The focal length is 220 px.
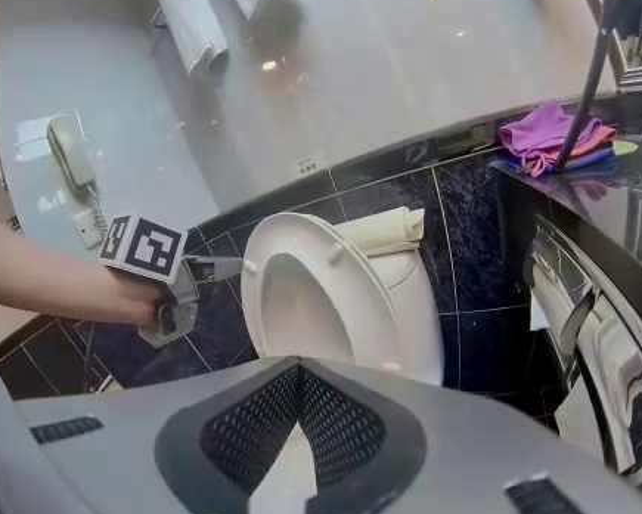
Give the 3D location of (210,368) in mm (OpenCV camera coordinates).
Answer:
(-357, 374, 644)

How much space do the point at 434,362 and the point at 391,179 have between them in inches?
17.23

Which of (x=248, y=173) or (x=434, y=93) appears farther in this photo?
(x=248, y=173)

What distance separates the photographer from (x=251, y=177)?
2.059 feet

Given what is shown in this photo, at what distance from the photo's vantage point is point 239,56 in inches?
17.45

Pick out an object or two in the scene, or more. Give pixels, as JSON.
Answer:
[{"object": "seat", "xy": [369, 303]}]

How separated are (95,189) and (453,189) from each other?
0.873 m

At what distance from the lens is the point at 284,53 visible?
0.412 metres

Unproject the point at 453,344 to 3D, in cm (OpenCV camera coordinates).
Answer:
(41.6, 27.4, 63.2)

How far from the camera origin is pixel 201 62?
403 millimetres

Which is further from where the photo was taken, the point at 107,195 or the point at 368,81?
the point at 107,195

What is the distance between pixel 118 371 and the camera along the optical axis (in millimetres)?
407

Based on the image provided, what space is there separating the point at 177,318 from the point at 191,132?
2.293 feet

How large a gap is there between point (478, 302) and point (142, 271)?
2.316 ft

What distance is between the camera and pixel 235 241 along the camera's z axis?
79.3 centimetres

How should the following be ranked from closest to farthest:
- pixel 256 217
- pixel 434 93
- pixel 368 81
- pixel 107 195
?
pixel 434 93 → pixel 368 81 → pixel 107 195 → pixel 256 217

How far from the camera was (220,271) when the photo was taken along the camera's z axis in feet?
0.969

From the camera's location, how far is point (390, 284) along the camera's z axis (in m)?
0.420
